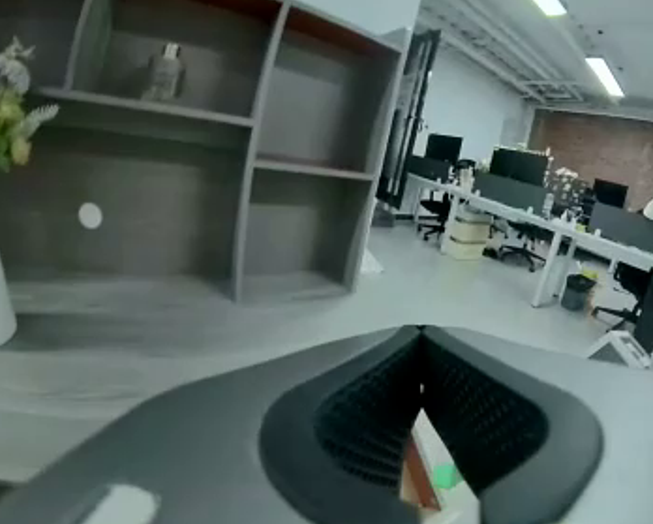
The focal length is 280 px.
Question: Tell me: the point at (623, 231) or the point at (415, 164), which is nearer the camera?
Answer: the point at (623, 231)

Question: the depth at the point at (582, 77)?
Answer: about 225 cm

Question: So how far away from us is the point at (440, 62) in this picture?
Answer: about 279 cm

Question: Find the distance between the point at (250, 46) and the camera.
Answer: about 46 cm

Question: What's the camera's distance to the point at (443, 168)?
Answer: about 278 cm

Question: I'd like the distance from the camera to the point at (528, 89).
Answer: about 301 cm

